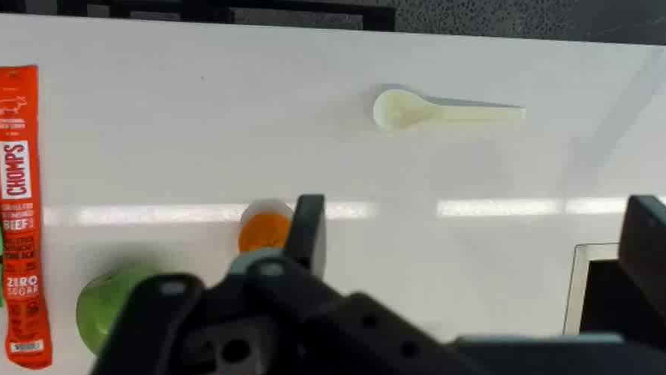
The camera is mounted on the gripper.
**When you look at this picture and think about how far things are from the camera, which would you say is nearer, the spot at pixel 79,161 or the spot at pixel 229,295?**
spot at pixel 229,295

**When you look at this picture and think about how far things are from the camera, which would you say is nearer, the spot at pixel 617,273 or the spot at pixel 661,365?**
spot at pixel 661,365

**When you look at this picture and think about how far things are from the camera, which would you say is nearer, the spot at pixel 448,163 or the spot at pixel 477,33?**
spot at pixel 448,163

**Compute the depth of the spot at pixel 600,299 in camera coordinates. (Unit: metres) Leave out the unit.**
0.565

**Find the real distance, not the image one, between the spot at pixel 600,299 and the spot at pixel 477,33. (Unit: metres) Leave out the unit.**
0.874

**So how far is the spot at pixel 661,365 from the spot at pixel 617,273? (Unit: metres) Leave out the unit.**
0.536

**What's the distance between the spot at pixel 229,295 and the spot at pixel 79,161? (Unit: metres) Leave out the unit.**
0.387

